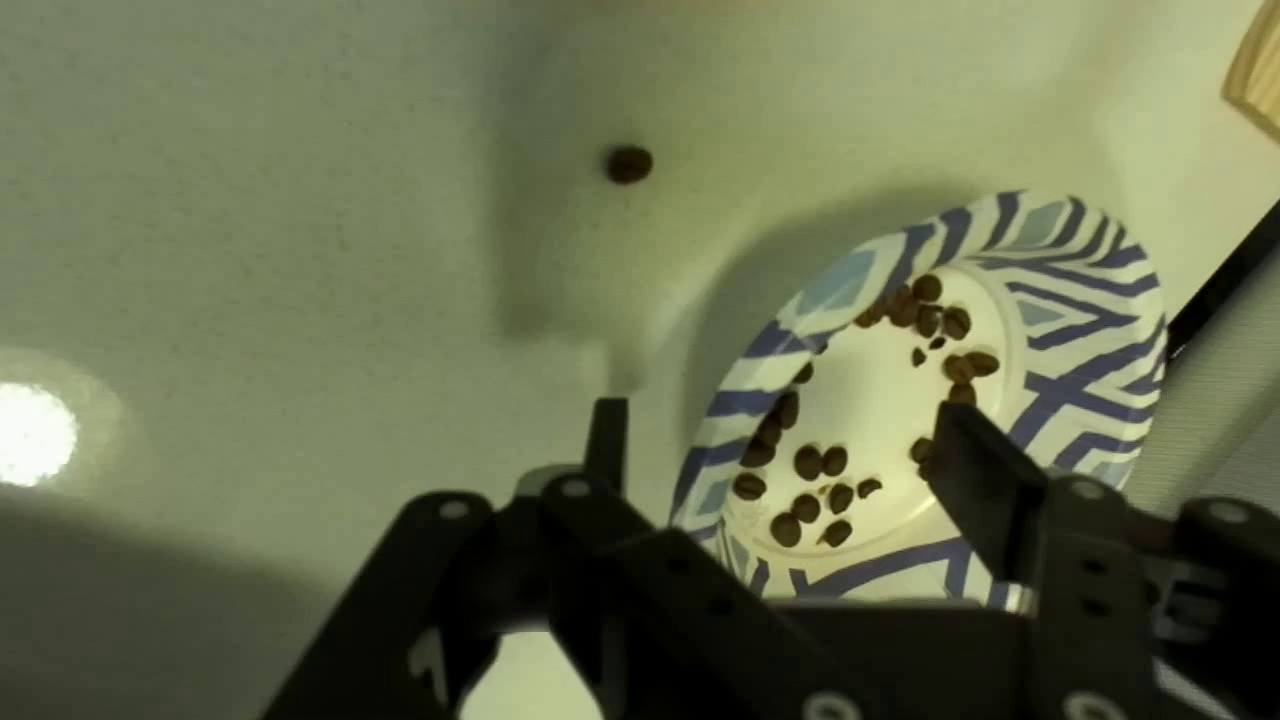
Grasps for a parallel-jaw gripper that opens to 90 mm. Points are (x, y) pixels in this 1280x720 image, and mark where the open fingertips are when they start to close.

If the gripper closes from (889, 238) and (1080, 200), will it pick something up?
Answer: No

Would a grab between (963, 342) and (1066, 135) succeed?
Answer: Yes

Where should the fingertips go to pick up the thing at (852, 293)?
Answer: [[921, 424], [1079, 144]]

